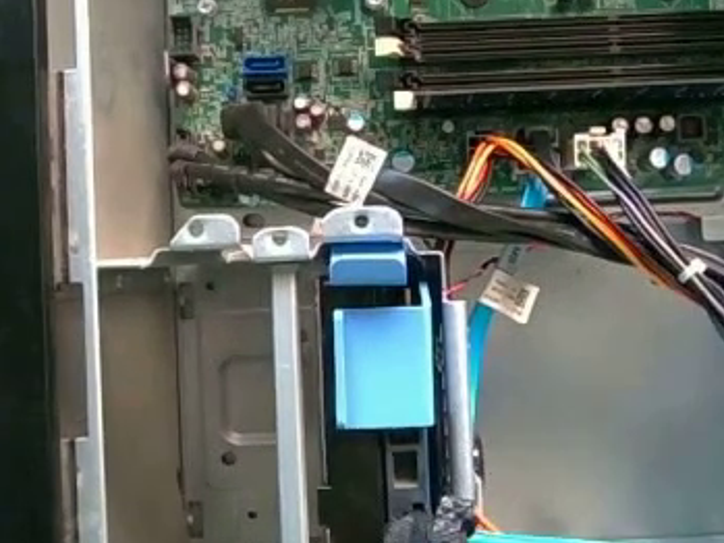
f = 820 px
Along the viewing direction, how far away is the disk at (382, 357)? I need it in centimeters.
17.8 centimeters
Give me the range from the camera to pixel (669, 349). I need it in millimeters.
334 millimeters
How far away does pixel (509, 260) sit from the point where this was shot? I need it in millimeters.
278 millimeters
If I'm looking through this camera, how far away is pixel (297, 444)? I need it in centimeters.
18.1 centimeters
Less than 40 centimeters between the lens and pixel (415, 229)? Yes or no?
yes
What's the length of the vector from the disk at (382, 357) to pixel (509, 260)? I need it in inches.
4.4 inches
